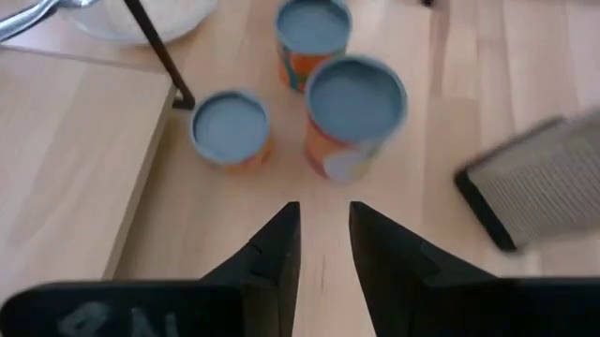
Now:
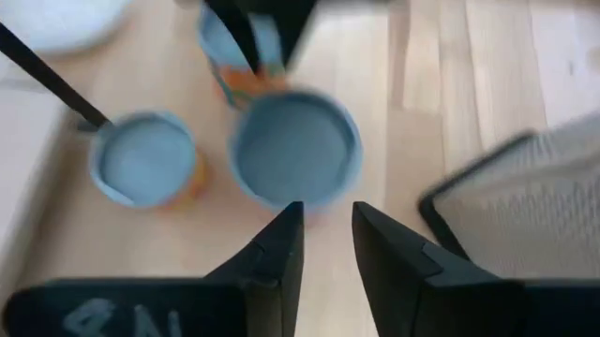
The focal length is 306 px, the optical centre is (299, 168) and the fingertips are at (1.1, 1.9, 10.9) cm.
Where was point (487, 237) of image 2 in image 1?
[516, 199]
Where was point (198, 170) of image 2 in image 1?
[268, 141]
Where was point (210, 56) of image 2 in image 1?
[285, 45]
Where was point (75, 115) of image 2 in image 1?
[176, 90]
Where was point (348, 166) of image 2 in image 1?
[394, 126]
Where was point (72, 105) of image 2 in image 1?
[175, 80]
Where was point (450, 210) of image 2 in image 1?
[483, 180]
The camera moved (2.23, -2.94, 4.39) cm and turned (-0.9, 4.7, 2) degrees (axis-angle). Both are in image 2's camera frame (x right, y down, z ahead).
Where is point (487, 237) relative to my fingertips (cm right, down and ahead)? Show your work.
Same point in image 1: (516, 199)
Lens distortion: small
Corrected for the turn = (516, 199) rotated by (0.9, -4.7, -2) degrees = (481, 186)
Disparity in y = 186 - 237 = -51 px
Pixels from centre = 186 - 168 = 18 px
Depth = (focal length * move down - pixels from centre * move ahead) / disparity = (306 * (-2.94) - 18 * 4.39) / (-51) = (-899.64 - 79.02) / (-51) = -978.66 / (-51) = 19.2 cm
Right of the camera: about 12.0 cm
Down from the camera: about 4.4 cm
From the fingertips = (right, down, depth) - fingertips = (12.0, 4.4, 19.2) - (1.1, 1.9, 10.9) = (10.9, 2.5, 8.3) cm
Between the fingers? no
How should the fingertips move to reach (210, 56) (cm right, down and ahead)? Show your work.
Same point in image 1: (285, 45)
Lens distortion: small
Corrected for the turn = (285, 45) rotated by (0.9, -4.7, -2) degrees = (255, 39)
Disparity in x = 255 - 210 = 45 px
Pixels from centre = 255 - 299 = -44 px
Depth = (focal length * move right - pixels from centre * move ahead) / disparity = (306 * 2.23 - (-44) * 4.39) / 45 = (682.38 - (-193.16)) / 45 = 875.54 / 45 = 19.5 cm
Right of the camera = (x - centre x) * depth / focal length = (210 - 299) * 19.5 / 306 = -5.7 cm
Down from the camera = (y - centre y) * depth / focal length = (56 - 168) * 19.5 / 306 = -7.1 cm
From the fingertips = (right, down, depth) - fingertips = (-5.7, -7.1, 19.5) - (1.1, 1.9, 10.9) = (-6.8, -9.0, 8.6) cm
Between the fingers? no
